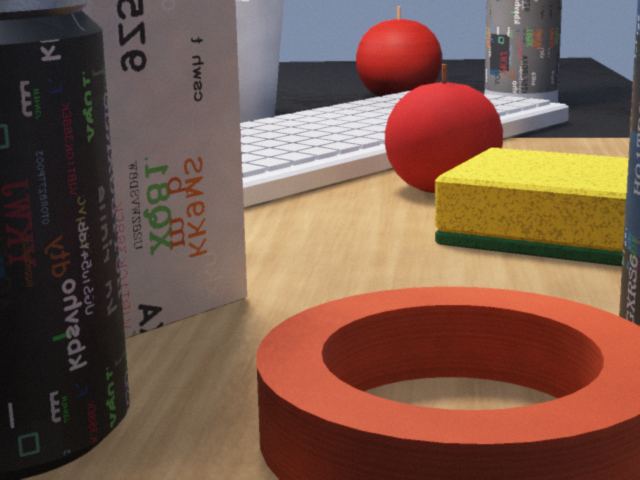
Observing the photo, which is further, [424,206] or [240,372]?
[424,206]

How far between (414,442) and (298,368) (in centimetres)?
5.1

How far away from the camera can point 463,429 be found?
24.8 cm

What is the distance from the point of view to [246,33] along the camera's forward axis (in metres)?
0.76

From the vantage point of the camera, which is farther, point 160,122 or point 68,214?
point 160,122

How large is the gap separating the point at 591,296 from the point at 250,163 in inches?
8.98

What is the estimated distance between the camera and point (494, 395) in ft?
1.06

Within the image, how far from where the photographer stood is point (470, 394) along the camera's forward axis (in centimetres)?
32.5

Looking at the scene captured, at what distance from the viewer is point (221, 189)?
1.294 feet

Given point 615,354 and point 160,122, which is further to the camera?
point 160,122

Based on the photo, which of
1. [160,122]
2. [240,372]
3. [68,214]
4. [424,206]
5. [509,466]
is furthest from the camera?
[424,206]

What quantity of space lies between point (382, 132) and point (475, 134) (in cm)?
12.8

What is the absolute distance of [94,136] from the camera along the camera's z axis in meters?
0.27

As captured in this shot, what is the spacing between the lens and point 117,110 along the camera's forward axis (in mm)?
355

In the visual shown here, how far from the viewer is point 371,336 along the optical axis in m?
0.33

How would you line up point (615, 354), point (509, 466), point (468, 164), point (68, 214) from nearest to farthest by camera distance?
1. point (509, 466)
2. point (68, 214)
3. point (615, 354)
4. point (468, 164)

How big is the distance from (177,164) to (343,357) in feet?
0.34

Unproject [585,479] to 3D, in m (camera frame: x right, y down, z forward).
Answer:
(0.061, 0.055, 0.249)

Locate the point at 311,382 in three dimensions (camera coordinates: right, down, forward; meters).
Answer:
(-0.002, 0.036, 0.276)

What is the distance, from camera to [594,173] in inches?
18.59

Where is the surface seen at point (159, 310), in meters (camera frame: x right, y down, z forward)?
(-0.057, 0.025, 0.383)

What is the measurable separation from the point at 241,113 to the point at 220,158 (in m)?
0.39

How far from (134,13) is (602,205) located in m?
0.20
